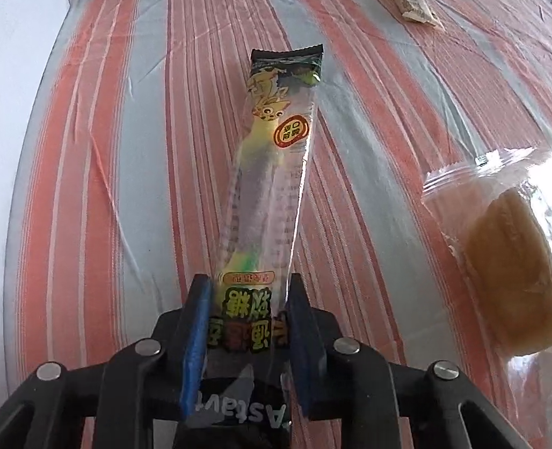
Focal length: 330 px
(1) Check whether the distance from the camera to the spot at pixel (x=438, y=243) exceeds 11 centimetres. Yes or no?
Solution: Yes.
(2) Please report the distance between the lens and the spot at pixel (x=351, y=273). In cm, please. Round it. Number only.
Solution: 14
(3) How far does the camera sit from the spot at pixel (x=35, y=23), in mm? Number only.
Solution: 155
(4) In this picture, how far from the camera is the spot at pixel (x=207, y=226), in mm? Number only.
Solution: 142
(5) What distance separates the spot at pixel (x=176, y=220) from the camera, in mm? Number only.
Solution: 142
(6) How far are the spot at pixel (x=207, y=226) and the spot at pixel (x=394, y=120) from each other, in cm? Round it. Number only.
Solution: 12
